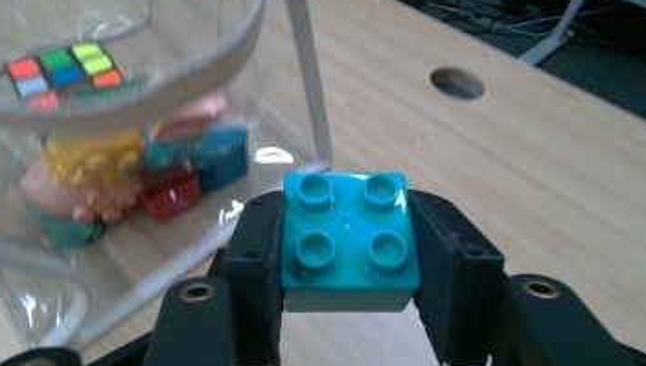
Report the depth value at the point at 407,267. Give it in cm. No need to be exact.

Roughly 9 centimetres from the viewpoint.

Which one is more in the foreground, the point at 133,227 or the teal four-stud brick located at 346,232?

The teal four-stud brick located at 346,232 is the nearer one.

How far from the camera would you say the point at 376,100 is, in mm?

338 millimetres or so.

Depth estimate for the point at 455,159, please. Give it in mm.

Roughly 302 millimetres.

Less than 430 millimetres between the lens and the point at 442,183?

Yes.

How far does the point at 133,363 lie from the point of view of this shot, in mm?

Somewhere near 62 millimetres.

